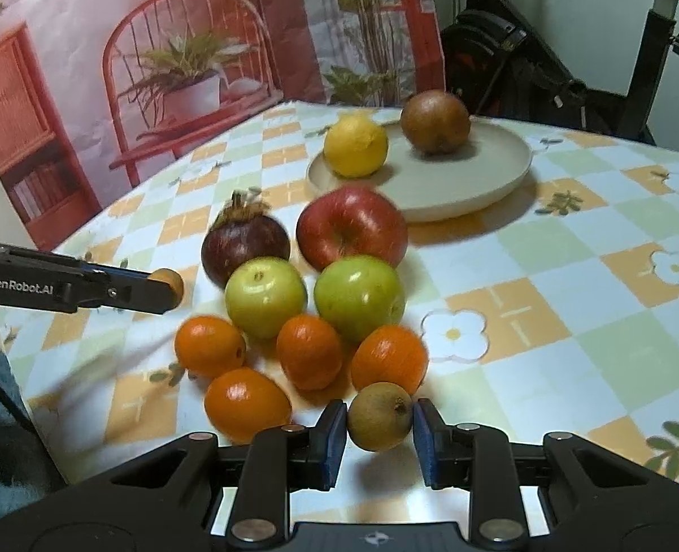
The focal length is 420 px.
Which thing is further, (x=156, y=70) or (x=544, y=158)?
(x=156, y=70)

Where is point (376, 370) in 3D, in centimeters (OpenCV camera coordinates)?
(1.5, 4.0, 17.4)

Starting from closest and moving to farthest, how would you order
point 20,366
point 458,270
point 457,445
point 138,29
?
point 457,445
point 458,270
point 20,366
point 138,29

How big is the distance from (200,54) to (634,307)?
0.98 meters

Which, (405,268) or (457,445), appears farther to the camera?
(405,268)

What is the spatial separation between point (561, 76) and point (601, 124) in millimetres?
155

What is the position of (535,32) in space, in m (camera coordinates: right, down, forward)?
(0.502, -0.664, 0.903)

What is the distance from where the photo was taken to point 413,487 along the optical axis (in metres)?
0.16

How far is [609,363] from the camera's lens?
0.574ft

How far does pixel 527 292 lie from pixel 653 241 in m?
0.11

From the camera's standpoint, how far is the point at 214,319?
22.3 centimetres

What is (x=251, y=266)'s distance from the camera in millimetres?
236

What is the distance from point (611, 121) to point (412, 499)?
41.32 inches

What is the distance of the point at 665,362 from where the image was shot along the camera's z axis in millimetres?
164

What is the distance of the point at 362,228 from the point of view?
0.767ft

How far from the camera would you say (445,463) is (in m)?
0.09

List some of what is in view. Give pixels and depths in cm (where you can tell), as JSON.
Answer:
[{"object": "table", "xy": [634, 328], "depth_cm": 18.6}, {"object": "plate", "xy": [515, 169]}, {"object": "red apple", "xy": [351, 227], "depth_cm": 23.6}, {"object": "lemon", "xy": [354, 145], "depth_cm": 34.4}, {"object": "mangosteen", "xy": [243, 242], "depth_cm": 25.4}, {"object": "round brown fruit", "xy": [435, 120], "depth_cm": 35.5}]

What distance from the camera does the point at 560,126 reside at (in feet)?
3.20
